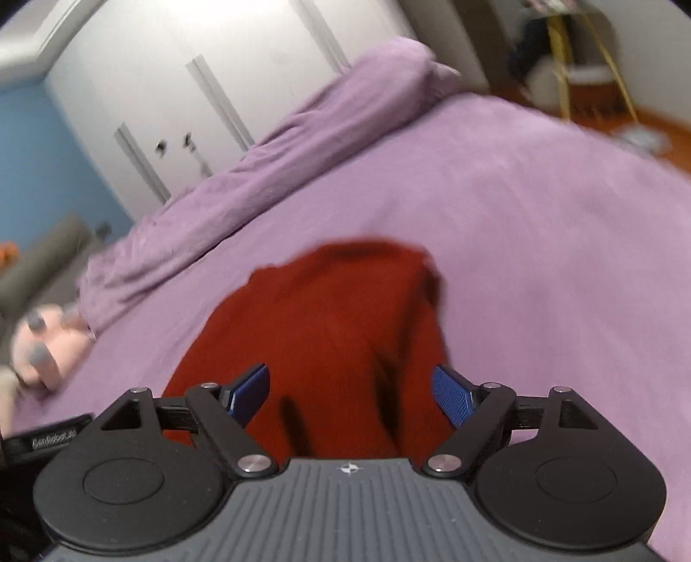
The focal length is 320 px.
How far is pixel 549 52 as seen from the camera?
1.30m

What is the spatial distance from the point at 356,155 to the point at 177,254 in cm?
52.7

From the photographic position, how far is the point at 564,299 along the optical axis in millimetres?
172

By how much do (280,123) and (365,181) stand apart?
1.930 feet

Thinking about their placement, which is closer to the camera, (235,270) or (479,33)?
(235,270)

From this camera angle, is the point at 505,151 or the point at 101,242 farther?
the point at 101,242

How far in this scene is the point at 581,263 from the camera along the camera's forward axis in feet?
0.60

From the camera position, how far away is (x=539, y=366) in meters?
0.15

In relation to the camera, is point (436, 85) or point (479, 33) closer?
point (436, 85)

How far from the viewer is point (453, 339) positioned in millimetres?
203

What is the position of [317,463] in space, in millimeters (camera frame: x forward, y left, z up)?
(58, 7, -34)

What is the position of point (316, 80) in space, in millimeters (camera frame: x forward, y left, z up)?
(1742, 219, 1373)

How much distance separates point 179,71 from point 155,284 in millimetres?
1808

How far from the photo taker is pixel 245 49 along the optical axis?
61.77 inches

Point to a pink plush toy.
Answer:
(43, 346)

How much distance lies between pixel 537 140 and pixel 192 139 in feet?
7.50

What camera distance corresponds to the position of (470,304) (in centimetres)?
21.7

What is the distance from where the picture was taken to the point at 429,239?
0.992 feet
